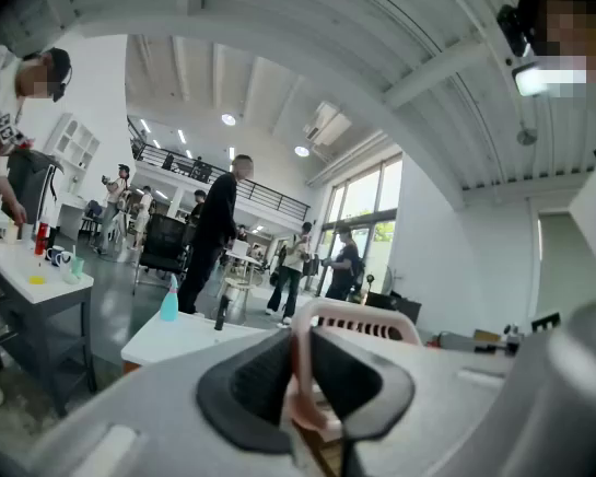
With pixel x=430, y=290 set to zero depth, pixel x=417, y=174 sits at 2.8 feet.
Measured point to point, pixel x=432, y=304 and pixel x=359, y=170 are 15.3 feet apart.
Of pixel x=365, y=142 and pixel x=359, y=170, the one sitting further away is pixel x=359, y=170.
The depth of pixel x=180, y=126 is 17.9 feet.
